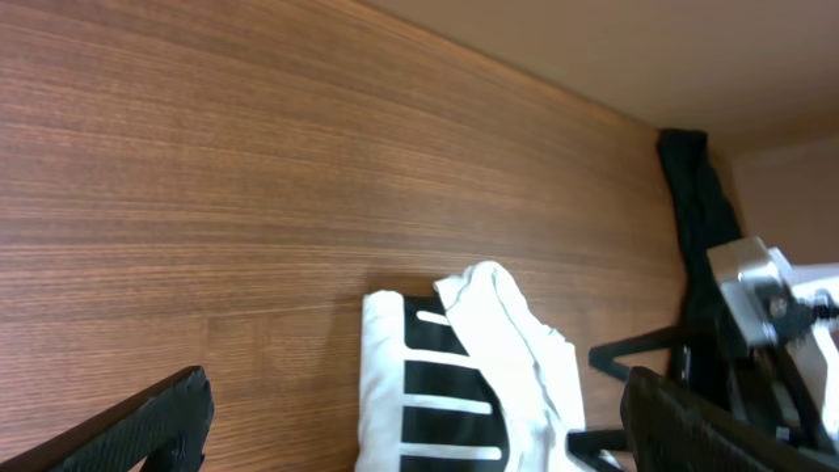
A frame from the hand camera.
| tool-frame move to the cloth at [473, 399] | 38 mm right / 158 mm down / 144 mm forward |
